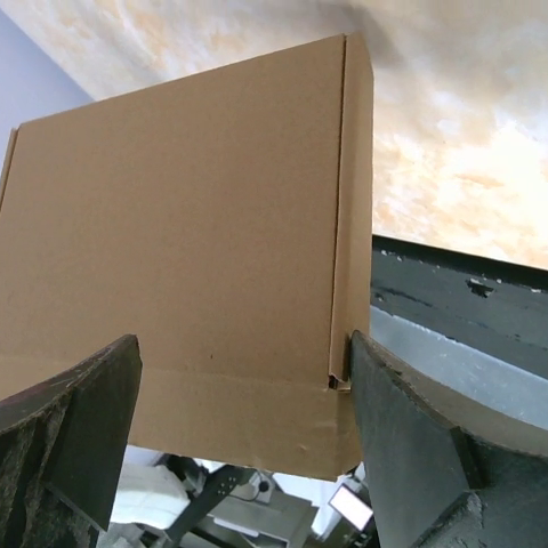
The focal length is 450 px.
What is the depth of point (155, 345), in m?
0.16
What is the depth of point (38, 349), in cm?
18.8
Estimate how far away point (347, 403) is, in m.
0.13
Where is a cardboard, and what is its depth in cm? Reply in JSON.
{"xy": [190, 214], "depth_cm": 16.2}
